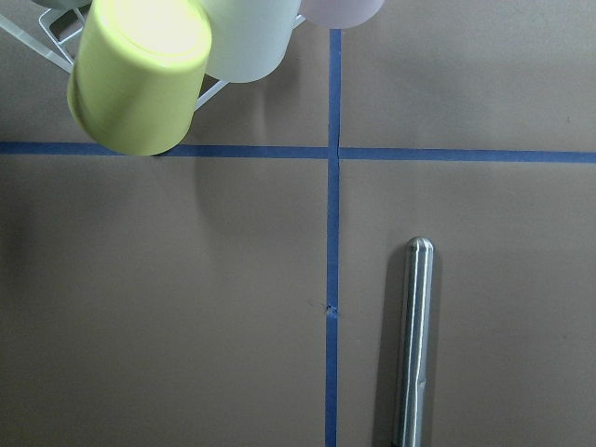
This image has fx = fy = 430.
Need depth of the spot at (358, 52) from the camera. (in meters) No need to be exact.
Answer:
Roughly 0.36 meters.
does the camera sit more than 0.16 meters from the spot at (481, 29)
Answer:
yes
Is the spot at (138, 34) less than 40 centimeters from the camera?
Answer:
yes
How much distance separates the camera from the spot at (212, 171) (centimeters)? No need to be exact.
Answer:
It's about 36 centimeters away.
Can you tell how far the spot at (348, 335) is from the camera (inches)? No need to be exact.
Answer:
15 inches.
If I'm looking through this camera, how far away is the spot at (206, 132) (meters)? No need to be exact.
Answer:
The depth is 0.36 meters.
